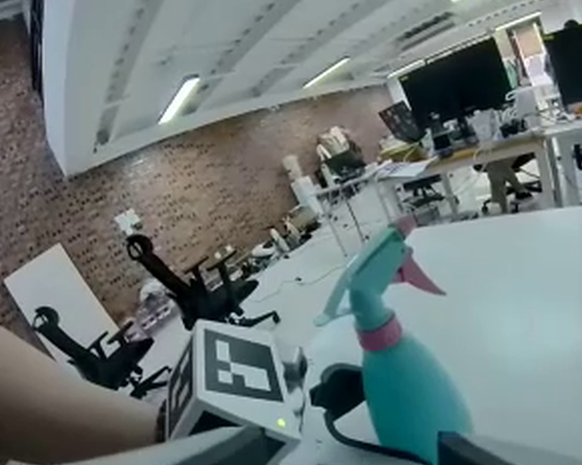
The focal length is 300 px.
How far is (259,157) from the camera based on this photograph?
18.784 feet

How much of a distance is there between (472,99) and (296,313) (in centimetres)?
193.7

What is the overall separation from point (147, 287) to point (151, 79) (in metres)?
2.66

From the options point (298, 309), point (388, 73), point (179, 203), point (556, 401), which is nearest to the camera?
point (556, 401)

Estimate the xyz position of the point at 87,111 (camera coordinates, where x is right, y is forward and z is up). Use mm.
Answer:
(-2015, 2790, 1222)

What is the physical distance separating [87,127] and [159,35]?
47.10 inches

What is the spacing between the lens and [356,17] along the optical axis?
3.98 m

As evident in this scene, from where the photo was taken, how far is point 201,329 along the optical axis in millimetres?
197

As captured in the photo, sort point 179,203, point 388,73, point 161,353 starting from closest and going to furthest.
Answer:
point 161,353, point 179,203, point 388,73

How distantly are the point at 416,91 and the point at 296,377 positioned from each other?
1.85 metres

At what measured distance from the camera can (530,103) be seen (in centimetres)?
117.9

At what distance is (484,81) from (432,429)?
5.857 ft

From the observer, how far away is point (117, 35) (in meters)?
2.08

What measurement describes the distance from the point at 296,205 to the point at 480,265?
5.60 metres

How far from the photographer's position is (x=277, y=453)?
0.491ft

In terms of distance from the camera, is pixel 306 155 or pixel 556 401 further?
pixel 306 155

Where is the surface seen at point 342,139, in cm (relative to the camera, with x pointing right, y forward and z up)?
(97.2, 596.3, 187.0)

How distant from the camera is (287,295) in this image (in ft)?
9.30

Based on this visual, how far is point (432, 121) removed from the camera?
1.50m

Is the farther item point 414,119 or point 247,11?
point 247,11

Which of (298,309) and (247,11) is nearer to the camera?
(298,309)

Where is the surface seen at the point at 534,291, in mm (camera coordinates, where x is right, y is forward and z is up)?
(319, 316, -70)

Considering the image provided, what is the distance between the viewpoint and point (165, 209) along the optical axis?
4.60 meters
